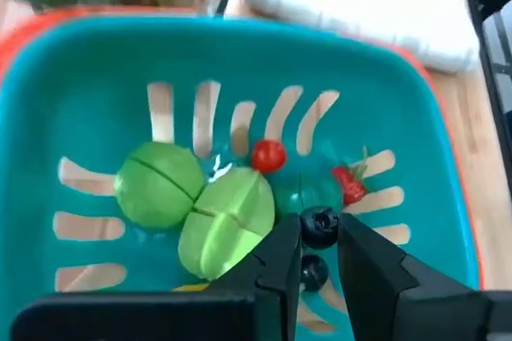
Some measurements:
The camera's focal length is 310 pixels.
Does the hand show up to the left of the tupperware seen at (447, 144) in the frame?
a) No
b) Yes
b)

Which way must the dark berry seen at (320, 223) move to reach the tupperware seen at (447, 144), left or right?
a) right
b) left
a)

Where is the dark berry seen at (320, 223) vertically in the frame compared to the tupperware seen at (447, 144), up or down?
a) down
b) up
a)

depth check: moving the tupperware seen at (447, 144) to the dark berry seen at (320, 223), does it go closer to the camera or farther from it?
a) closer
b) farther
a)

